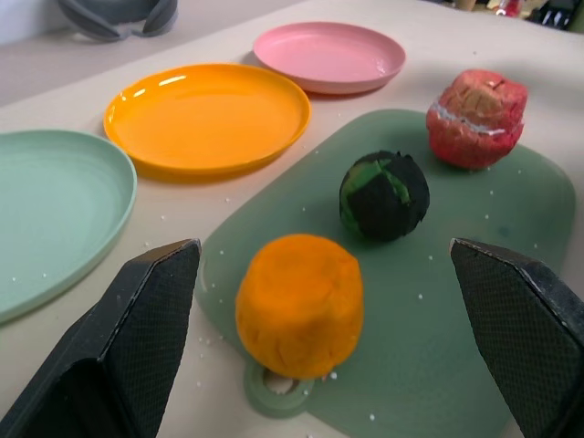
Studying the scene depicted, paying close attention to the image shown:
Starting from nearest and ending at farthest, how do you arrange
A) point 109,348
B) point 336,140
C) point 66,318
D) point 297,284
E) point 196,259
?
point 109,348 < point 196,259 < point 297,284 < point 66,318 < point 336,140

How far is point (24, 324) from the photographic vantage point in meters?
0.210

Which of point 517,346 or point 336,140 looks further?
point 336,140

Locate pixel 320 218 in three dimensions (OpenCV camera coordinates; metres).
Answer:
(0.022, -0.001, 0.271)

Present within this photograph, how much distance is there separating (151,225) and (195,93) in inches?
7.88

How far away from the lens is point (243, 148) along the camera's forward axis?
332 millimetres

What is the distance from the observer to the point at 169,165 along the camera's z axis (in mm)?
290

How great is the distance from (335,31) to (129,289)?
558 millimetres

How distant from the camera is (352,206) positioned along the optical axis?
0.757 feet

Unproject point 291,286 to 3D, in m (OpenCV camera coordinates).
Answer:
(0.000, 0.029, 0.161)

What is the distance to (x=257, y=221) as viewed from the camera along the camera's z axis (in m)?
0.268

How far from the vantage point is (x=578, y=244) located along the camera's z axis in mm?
259

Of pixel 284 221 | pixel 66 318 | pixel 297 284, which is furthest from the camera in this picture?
pixel 284 221

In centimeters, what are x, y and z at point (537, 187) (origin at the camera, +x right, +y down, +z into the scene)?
(20.8, -2.8, 30.0)

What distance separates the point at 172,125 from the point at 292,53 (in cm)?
21.9

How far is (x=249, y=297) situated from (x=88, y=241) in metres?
0.151

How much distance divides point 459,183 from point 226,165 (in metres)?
0.195

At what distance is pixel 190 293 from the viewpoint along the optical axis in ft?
0.300

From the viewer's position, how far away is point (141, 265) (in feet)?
0.243

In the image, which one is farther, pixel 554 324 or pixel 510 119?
pixel 510 119

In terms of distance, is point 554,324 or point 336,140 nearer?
point 554,324

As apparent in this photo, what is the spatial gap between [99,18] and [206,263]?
1.529 feet

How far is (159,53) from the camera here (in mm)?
496
